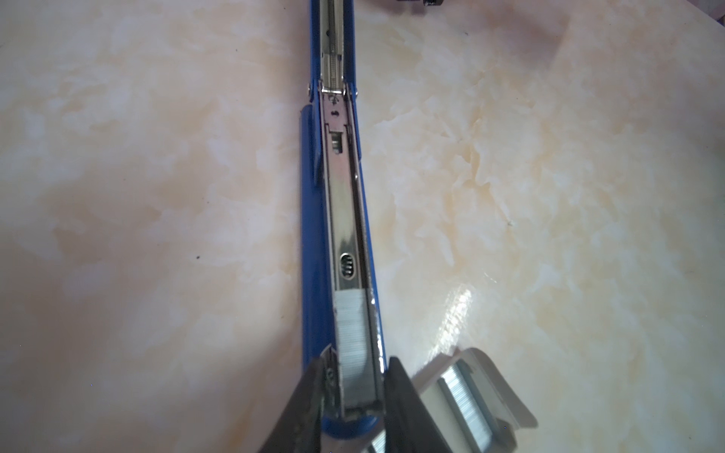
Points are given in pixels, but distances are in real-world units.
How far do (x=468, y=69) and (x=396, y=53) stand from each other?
58 millimetres

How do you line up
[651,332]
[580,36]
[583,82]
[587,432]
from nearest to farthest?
[587,432] → [651,332] → [583,82] → [580,36]

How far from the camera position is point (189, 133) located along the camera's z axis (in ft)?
0.444

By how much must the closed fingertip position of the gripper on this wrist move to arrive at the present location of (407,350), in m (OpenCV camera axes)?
(0.027, 0.005, 0.027)

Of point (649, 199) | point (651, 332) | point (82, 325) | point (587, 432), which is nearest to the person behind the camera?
point (82, 325)

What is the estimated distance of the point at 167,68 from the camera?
145 millimetres

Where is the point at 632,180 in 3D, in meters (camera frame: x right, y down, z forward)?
(0.211, -0.031, 0.191)

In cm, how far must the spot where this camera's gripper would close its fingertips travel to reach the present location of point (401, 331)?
3.8

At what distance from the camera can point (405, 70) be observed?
0.182 metres

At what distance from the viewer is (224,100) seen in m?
0.145

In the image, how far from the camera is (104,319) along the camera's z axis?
0.103 m

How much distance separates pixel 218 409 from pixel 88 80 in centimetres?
16.8

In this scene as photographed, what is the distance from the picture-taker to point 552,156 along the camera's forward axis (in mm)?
183

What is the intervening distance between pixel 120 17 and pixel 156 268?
0.147 metres

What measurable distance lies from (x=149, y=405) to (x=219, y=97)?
5.57 inches

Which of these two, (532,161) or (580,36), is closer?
(532,161)

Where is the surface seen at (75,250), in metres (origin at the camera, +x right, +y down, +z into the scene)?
(-0.119, 0.010, 0.108)

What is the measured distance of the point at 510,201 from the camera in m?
0.162

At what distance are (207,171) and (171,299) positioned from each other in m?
0.060

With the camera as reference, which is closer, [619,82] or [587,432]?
[587,432]

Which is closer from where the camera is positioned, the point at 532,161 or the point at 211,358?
the point at 211,358

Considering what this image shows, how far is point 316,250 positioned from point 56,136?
5.35 inches

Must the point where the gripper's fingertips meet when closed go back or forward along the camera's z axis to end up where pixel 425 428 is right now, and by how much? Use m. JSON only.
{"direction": "back", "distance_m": 0.033}

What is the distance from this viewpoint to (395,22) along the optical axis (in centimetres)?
19.7

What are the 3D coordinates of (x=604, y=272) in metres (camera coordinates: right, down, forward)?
(0.157, 0.028, 0.159)

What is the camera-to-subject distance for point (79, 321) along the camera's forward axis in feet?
0.331

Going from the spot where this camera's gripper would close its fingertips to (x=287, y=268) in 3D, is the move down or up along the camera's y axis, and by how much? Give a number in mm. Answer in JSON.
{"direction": "up", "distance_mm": 31}
